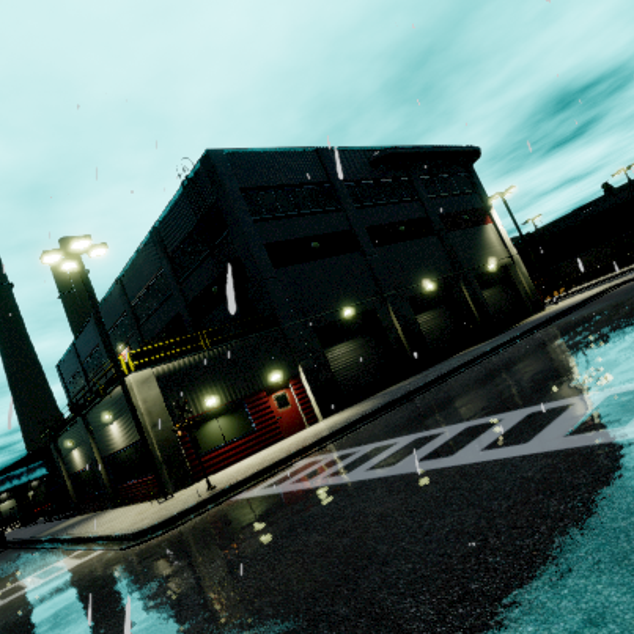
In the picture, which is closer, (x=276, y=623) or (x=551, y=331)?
(x=276, y=623)

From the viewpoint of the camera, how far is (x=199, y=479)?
64.0ft

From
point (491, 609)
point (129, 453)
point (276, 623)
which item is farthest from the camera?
point (129, 453)

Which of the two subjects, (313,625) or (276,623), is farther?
(276,623)

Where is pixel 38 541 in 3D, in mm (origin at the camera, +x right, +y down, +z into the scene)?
(-13962, 11238, 23981)

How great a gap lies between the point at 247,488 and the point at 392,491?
7.31 metres

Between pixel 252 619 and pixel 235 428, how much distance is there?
1640 centimetres

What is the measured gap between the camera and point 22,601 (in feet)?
37.1

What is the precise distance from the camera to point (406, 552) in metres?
5.47

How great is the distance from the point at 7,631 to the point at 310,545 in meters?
6.73

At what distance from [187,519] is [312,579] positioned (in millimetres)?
8273

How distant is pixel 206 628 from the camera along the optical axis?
5536 mm

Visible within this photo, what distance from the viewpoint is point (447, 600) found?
4.20m

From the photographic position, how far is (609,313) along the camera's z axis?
69.7 ft

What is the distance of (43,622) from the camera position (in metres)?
8.68

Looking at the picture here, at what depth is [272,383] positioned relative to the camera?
23.2m

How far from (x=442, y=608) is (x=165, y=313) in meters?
31.5

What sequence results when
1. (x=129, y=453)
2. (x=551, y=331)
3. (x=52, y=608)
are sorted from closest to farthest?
(x=52, y=608), (x=129, y=453), (x=551, y=331)

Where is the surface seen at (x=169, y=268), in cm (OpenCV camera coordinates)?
(-949, -307, 3127)

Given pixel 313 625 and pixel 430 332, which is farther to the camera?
pixel 430 332

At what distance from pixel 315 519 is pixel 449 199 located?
34.2 m

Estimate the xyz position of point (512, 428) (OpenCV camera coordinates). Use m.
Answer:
(3.33, 1.94, 9.01)

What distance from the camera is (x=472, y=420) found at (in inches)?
435
